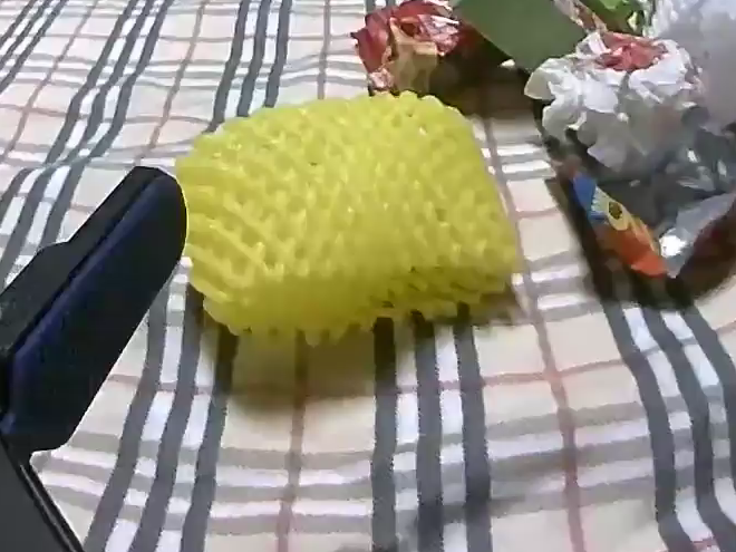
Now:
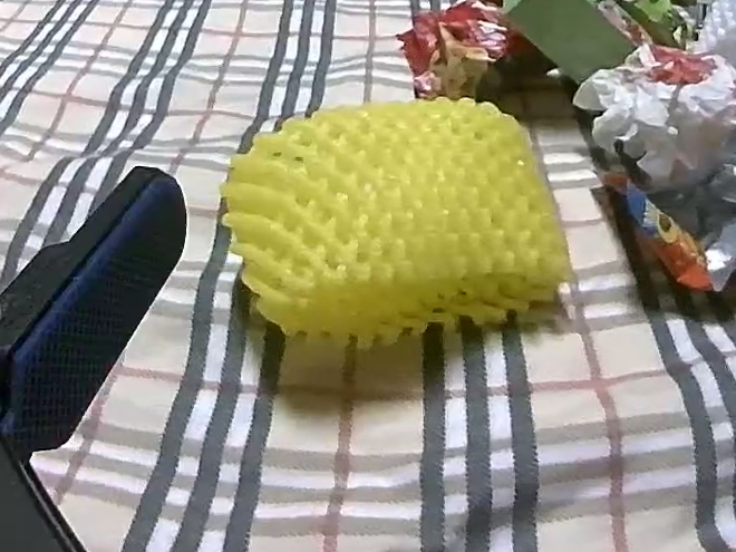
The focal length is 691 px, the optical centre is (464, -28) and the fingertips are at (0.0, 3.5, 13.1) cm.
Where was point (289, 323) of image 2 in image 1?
[235, 323]
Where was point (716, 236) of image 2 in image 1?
[672, 222]
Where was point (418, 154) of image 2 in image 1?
[358, 150]
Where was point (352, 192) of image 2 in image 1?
[291, 189]
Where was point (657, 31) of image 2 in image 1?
[612, 18]
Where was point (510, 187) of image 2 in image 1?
[455, 180]
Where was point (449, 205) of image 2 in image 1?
[391, 200]
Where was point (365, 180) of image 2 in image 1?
[304, 178]
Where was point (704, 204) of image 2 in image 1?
[661, 191]
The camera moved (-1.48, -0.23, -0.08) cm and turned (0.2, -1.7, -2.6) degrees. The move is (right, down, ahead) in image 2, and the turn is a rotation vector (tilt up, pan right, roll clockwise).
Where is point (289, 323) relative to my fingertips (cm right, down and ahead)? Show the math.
Match in image 1: (235, 323)
Lens distortion: too large to triangulate
Estimated depth ≈ 16.9 cm
Right of the camera ≈ -4.8 cm
Down from the camera ≈ 9.7 cm
Offset = (right, down, depth) − fingertips = (-4.8, 9.7, 16.9) − (0.0, 3.5, 13.1) = (-4.8, 6.2, 3.8) cm
Would closing now pinch that exact spot? no
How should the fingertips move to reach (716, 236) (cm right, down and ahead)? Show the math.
Match in image 1: (672, 222)
Lens distortion: too large to triangulate
Estimated depth ≈ 22.5 cm
Right of the camera ≈ 9.1 cm
Down from the camera ≈ 9.6 cm
Offset = (right, down, depth) − fingertips = (9.1, 9.6, 22.5) − (0.0, 3.5, 13.1) = (9.1, 6.1, 9.4) cm
Would closing now pinch that exact spot? no
